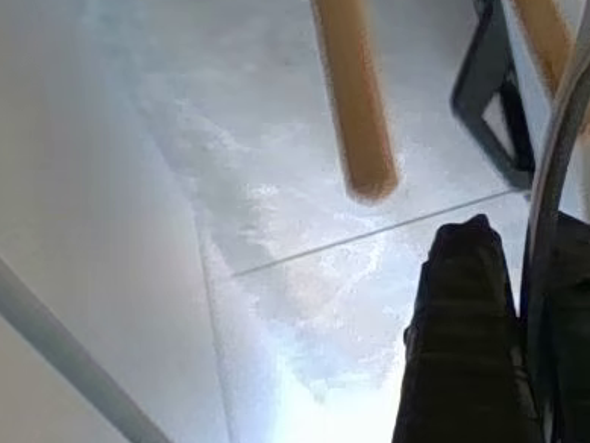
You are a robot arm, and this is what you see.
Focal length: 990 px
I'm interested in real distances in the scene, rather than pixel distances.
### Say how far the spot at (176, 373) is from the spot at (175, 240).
18.1 centimeters or so.

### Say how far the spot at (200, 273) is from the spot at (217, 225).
17.1 centimeters or so.

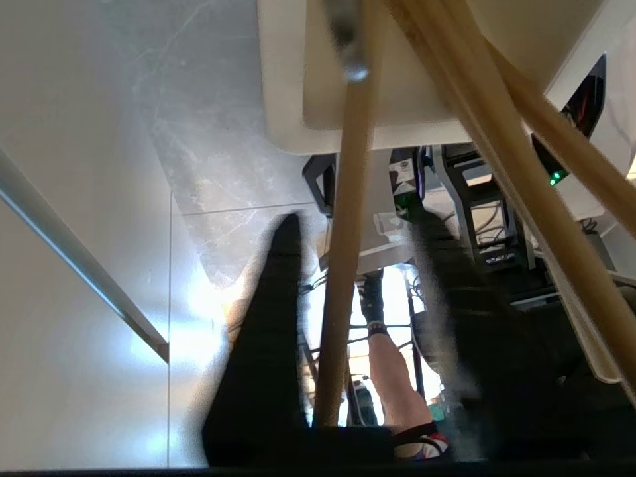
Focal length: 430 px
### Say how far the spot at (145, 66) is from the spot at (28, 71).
39.0 centimeters or so.

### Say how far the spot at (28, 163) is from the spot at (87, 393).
21.4 centimeters or so.

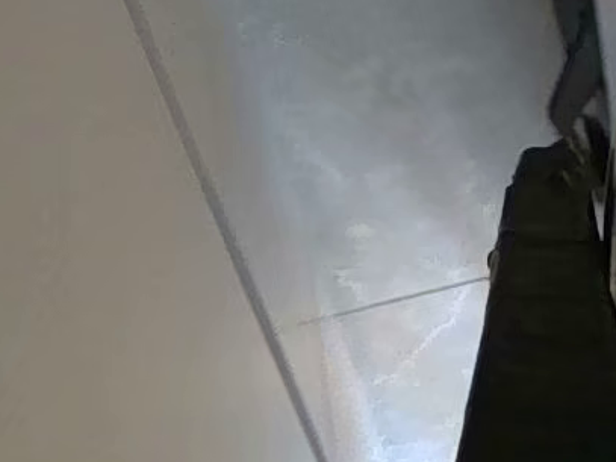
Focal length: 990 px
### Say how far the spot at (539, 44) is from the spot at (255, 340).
53.0 centimeters or so.

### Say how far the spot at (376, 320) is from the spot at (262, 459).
70.7 centimeters or so.

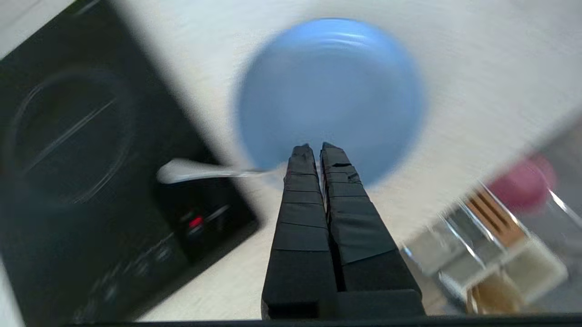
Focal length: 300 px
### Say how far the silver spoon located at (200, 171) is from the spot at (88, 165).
15.7 centimeters or so.

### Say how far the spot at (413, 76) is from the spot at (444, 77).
3.8 centimeters or so.

